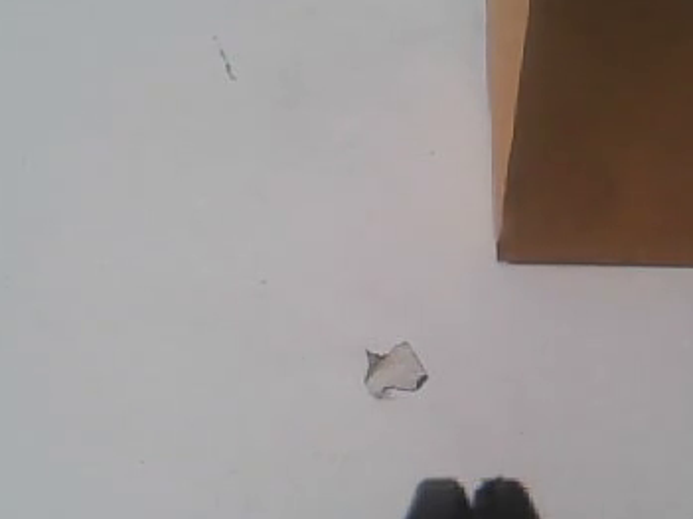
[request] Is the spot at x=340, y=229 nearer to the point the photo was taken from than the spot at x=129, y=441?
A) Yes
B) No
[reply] B
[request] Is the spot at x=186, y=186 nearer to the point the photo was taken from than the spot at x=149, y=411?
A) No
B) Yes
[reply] A
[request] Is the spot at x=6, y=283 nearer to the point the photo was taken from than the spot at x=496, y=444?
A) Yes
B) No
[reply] B
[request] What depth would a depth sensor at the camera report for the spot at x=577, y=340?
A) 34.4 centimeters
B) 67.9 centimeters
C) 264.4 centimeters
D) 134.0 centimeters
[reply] A
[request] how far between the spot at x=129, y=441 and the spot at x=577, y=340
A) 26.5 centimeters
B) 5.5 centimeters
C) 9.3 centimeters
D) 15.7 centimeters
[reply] D
